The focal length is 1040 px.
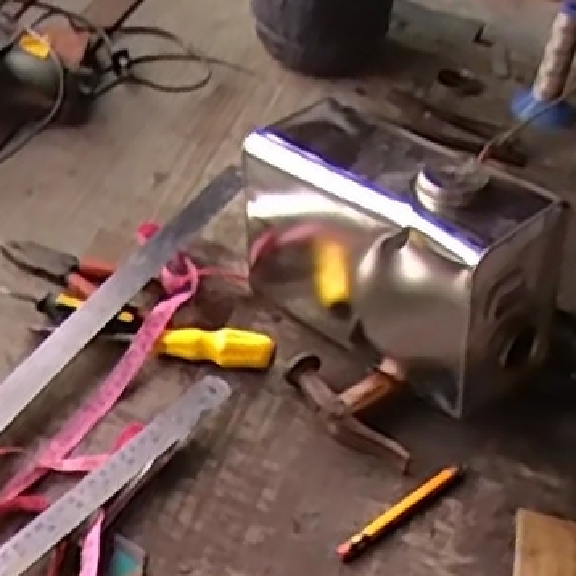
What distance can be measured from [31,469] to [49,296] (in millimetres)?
175

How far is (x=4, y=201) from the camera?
38.25 inches

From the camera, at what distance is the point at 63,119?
1045 mm

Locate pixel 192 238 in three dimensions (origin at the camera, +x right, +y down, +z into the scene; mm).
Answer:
(-88, -45, 946)

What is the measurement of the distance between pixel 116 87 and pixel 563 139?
488mm

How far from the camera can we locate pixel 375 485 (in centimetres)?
80.0

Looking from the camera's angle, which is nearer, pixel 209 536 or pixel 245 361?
pixel 209 536

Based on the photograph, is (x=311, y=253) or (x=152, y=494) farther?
(x=311, y=253)

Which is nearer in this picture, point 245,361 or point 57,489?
point 57,489

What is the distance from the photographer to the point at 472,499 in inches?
31.29

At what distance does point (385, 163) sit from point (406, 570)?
29.6 centimetres

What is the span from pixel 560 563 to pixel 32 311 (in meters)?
0.462

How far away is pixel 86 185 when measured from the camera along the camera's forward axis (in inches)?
39.66

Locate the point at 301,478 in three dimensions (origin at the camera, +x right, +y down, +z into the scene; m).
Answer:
(0.010, 0.145, 0.792)

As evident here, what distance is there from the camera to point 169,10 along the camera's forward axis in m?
1.312

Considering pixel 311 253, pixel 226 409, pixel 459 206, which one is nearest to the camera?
pixel 459 206

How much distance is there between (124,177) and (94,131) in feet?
0.229

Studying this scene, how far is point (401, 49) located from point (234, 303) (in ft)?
1.511

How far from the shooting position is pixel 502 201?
738mm

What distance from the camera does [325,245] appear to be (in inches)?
35.90

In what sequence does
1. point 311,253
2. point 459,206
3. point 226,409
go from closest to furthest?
point 459,206
point 226,409
point 311,253

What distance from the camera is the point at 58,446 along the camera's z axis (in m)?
0.786

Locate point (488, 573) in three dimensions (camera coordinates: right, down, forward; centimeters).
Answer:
(14.2, 20.4, 75.5)
